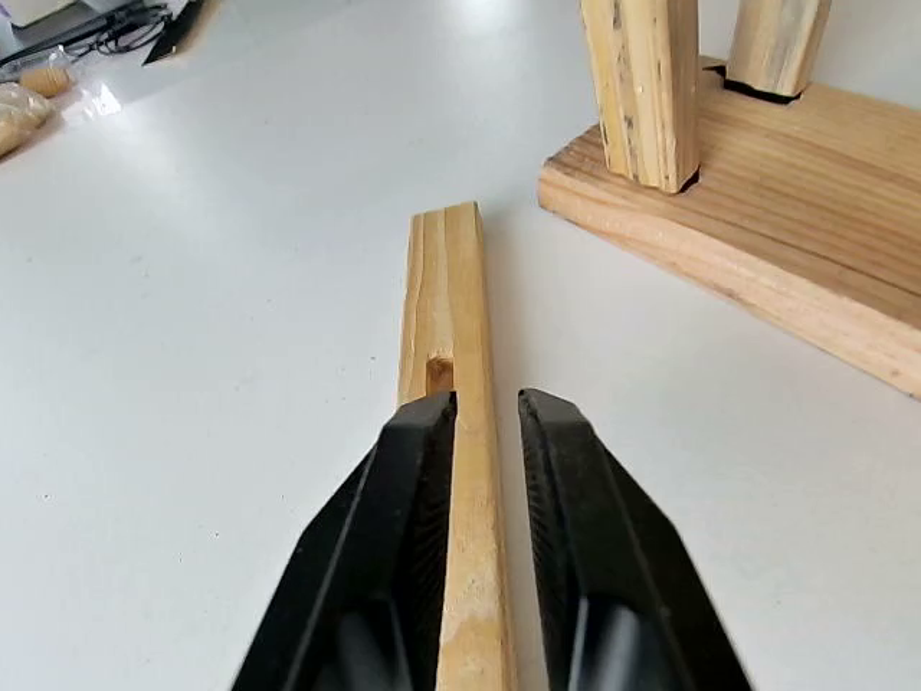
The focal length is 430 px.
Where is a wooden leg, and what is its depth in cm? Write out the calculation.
Location: (641, 39)
Endpoints: (595, 96), (695, 95)
Span in pixels = √((695 - 595)² + (96 - 95)²) = 100 px
True span ≈ 4.1 cm
Distance = focal length × true span / span in pixels = 430 × 4.1 / 100 = 17.6 cm
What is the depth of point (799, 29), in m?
0.201
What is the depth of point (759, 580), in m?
0.134
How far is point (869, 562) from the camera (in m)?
0.132
